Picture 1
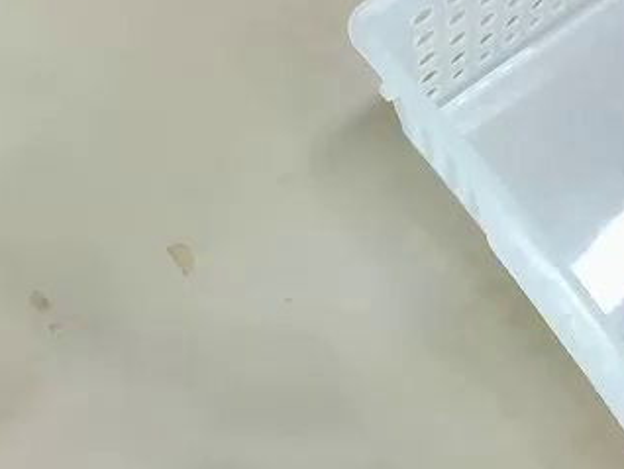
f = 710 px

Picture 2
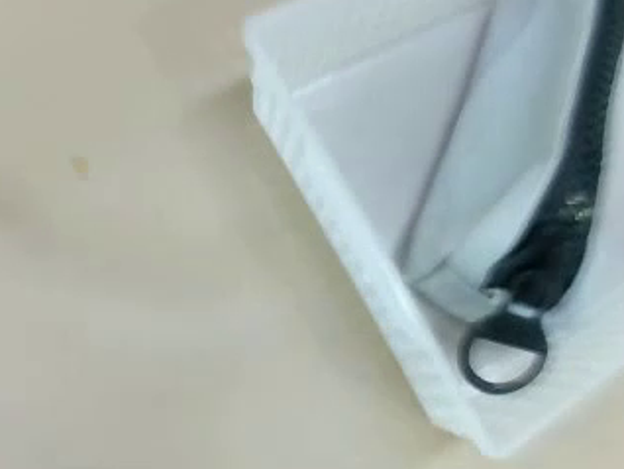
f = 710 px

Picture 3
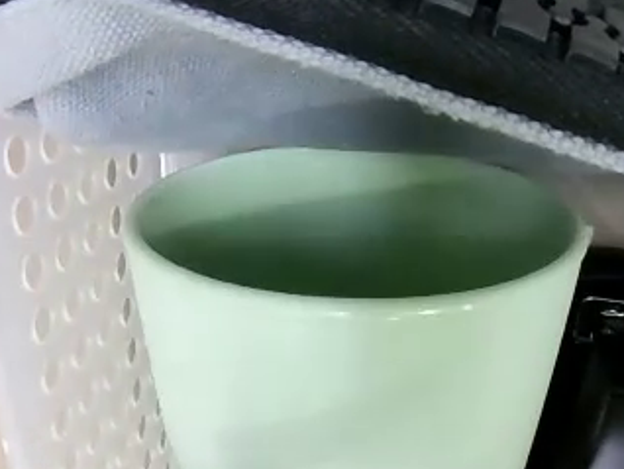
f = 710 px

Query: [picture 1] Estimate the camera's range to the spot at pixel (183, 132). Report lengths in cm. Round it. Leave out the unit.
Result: 27
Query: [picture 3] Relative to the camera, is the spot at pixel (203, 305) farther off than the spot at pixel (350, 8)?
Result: Yes
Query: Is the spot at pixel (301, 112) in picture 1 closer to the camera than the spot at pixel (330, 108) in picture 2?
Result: Yes
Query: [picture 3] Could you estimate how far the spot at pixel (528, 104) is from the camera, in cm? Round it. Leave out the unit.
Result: 7
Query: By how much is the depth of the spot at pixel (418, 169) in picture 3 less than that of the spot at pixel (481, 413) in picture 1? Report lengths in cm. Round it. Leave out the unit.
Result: 9
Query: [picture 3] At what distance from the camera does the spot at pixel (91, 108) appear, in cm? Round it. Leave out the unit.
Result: 12
